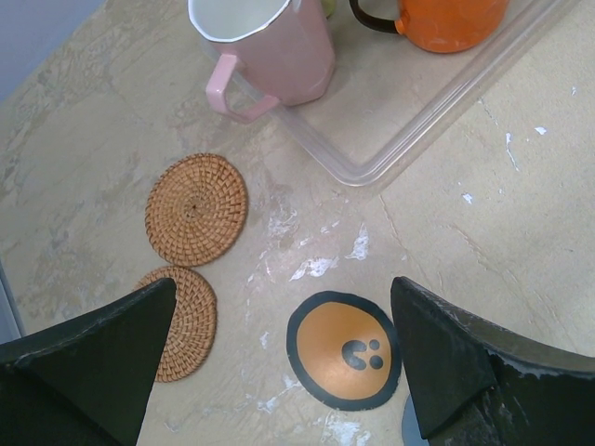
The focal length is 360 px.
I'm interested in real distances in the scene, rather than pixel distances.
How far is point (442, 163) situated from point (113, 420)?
0.26 meters

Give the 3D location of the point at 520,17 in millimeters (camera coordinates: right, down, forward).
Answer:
(173, -166, 284)

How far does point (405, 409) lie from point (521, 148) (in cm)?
20.5

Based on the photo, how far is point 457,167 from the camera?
0.27 metres

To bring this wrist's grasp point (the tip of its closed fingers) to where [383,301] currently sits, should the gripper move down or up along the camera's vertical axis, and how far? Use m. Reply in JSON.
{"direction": "down", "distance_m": 0.031}

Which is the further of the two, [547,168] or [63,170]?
[63,170]

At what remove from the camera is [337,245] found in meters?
0.29

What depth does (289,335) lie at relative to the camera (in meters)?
0.29

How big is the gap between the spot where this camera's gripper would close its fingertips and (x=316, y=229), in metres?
0.15

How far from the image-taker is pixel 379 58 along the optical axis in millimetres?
315

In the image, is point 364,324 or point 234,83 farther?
point 234,83

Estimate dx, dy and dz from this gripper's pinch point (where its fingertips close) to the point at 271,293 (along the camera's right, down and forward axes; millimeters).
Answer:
(-18, 31, 151)

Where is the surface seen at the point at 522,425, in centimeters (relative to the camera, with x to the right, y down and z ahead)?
(3.9, 3.5, 6.3)

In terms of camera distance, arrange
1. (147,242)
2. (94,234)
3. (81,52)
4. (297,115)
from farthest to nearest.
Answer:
(81,52) → (94,234) → (147,242) → (297,115)

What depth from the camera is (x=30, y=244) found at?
1.311 feet

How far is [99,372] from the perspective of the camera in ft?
0.30

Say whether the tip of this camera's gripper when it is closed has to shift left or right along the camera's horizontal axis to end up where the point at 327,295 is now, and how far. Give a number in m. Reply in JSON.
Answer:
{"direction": "right", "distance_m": 0.028}

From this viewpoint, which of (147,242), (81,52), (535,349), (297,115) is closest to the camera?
(535,349)

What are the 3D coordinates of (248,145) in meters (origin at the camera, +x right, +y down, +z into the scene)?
(-0.050, -0.075, 0.337)

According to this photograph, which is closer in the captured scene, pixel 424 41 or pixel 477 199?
pixel 477 199

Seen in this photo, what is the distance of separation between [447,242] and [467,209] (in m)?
0.03

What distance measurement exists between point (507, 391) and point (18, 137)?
564 mm

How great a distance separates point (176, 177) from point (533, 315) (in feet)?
1.03

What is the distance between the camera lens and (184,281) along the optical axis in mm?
321

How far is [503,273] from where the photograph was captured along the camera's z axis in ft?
0.82

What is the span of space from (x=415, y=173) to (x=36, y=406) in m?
0.27

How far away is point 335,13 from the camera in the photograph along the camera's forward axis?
340mm
